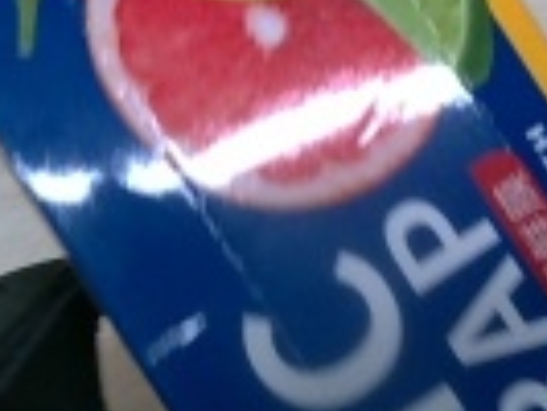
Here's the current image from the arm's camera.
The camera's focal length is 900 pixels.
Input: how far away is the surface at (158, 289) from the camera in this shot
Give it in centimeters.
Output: approximately 8.5 cm
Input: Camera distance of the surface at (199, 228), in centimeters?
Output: approximately 8.7 cm
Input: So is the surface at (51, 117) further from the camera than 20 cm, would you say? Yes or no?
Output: no
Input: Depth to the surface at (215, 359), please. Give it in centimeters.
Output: approximately 8.6 cm
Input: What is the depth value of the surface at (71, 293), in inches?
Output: approximately 3.4 in
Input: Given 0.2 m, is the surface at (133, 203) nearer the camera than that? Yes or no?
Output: yes
